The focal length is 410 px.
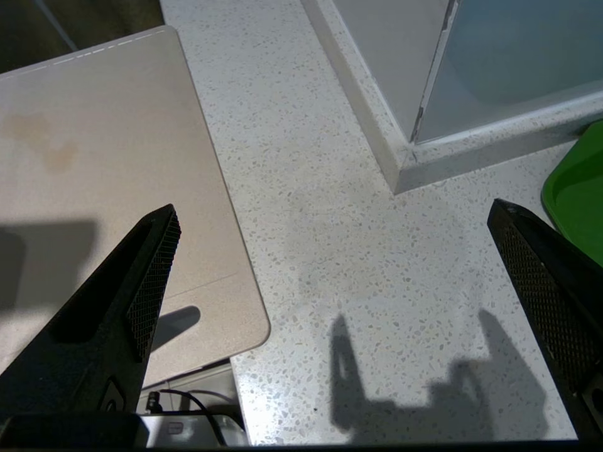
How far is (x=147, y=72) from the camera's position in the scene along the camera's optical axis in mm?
439

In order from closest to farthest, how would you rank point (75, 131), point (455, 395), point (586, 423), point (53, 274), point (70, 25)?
point (586, 423), point (455, 395), point (53, 274), point (75, 131), point (70, 25)

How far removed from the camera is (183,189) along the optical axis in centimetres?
37.1

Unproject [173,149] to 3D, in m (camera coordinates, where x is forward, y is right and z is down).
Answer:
(0.392, -0.126, -0.075)

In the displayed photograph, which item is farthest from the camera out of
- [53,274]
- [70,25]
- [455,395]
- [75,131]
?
[70,25]

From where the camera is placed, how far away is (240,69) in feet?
1.434

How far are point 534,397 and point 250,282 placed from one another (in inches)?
8.83

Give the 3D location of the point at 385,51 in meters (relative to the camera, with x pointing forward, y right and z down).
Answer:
(0.322, 0.067, -0.139)

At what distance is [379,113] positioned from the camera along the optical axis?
0.348 metres

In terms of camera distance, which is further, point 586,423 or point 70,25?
point 70,25

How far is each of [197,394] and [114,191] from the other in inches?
7.85

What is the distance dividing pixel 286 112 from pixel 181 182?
0.410ft

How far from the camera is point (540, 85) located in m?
0.314

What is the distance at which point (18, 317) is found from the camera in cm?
32.7

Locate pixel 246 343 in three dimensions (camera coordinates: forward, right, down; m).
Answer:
(0.307, -0.043, 0.090)

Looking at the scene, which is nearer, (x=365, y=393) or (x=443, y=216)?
(x=365, y=393)

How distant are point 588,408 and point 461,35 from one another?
0.228 m

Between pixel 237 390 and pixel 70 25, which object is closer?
pixel 237 390

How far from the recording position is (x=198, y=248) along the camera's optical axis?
1.131 ft

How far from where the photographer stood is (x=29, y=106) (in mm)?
428

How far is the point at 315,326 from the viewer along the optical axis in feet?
1.025

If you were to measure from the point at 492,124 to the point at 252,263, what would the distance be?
23.3 cm

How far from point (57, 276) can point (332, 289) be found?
0.233 meters
